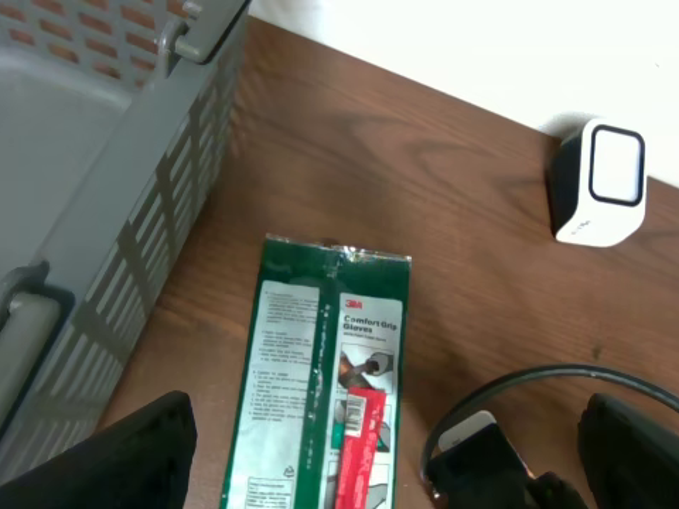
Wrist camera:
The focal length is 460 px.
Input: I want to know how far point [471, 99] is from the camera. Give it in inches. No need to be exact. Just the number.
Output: 22
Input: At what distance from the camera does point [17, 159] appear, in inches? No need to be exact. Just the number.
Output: 16
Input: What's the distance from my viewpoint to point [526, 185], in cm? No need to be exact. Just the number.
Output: 53
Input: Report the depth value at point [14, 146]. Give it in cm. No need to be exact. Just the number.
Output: 42
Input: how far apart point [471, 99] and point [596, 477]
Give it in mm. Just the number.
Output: 537
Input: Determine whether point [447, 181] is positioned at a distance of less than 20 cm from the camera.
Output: no
